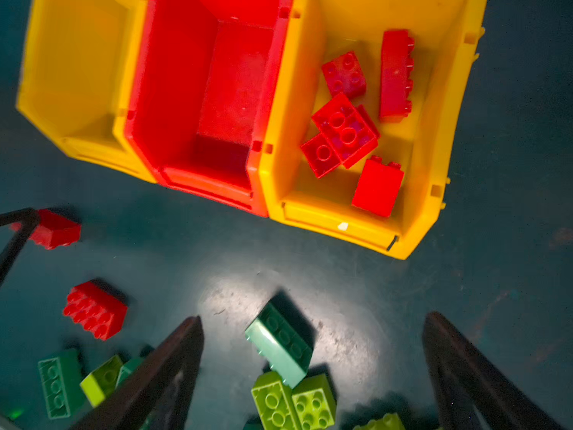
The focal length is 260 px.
sideways move needed to align with the red bin @ (217, 13)?
A: left by 9 centimeters
B: right by 9 centimeters
=> A
Sideways distance, fingertips to the yellow bin @ (350, 5)?
A: left by 3 centimeters
B: right by 3 centimeters
=> B
How far in front of the tool tip does the yellow bin @ (350, 5) sit along the gripper's pointing direction, ignoring sideways offset?
A: 17 centimeters
B: 10 centimeters
=> A
How far must you still advance to be level with the red bin @ (217, 13)?
A: 13 centimeters
B: 7 centimeters
C: 23 centimeters
=> C
